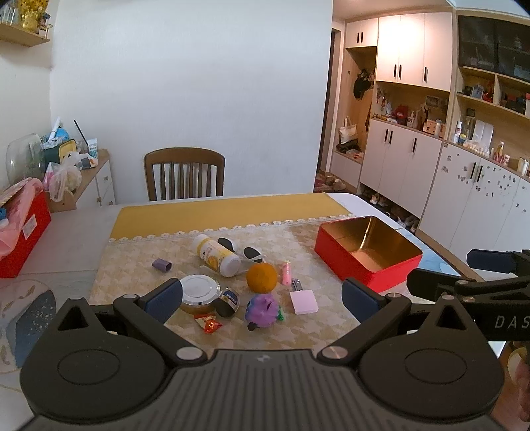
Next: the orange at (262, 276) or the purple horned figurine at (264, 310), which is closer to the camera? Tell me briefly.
The purple horned figurine, it seems.
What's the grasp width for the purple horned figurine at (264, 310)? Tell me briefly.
5.1 cm or so.
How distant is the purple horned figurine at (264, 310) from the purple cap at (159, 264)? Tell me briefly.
23.1 cm
